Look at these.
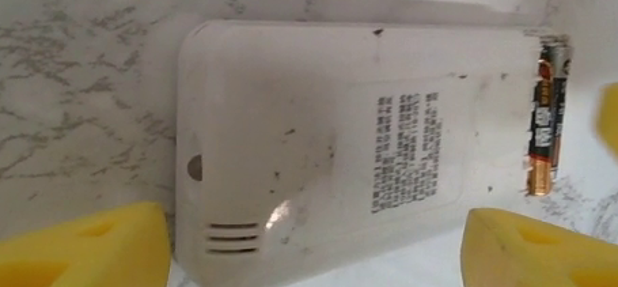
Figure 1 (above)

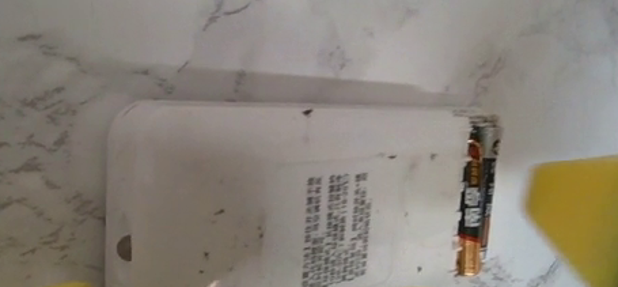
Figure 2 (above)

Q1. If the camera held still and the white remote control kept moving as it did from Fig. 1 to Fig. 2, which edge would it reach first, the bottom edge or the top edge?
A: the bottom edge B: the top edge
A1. A

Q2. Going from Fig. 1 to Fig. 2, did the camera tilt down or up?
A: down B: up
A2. B

